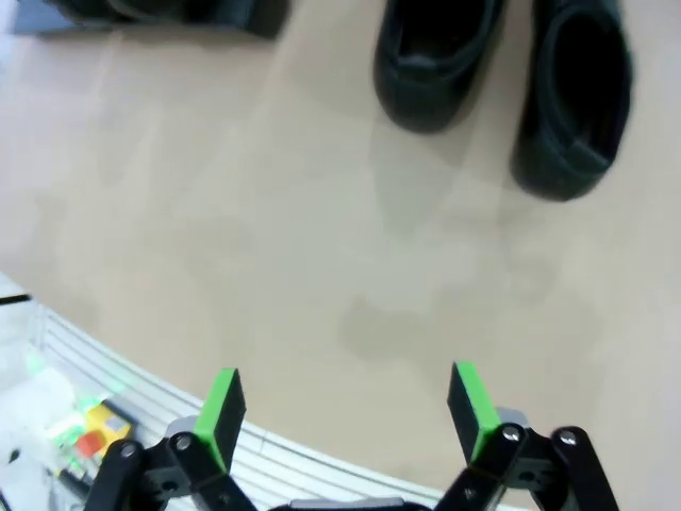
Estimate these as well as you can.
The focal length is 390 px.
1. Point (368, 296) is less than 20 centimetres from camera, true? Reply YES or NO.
NO
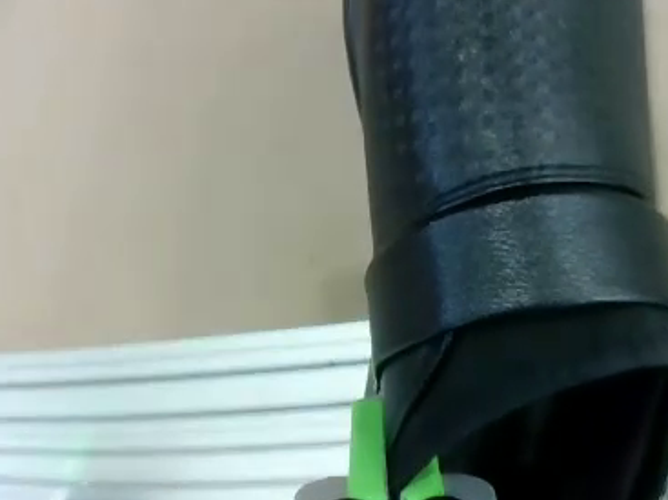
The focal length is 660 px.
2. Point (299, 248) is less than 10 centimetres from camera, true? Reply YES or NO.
NO
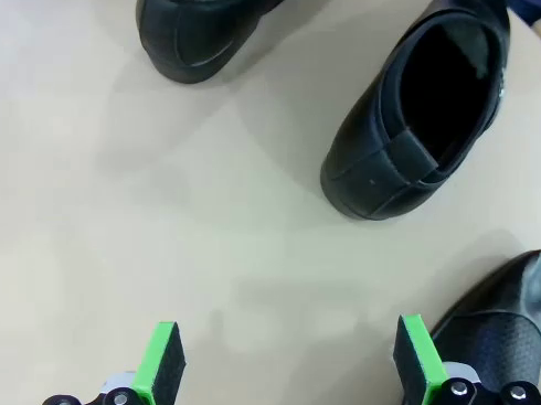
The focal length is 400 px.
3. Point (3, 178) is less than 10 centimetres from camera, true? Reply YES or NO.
NO
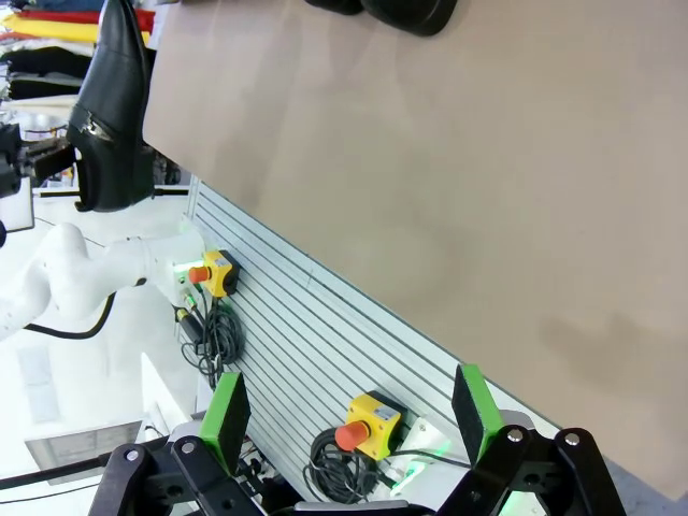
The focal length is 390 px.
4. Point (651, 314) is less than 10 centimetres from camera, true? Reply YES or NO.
NO
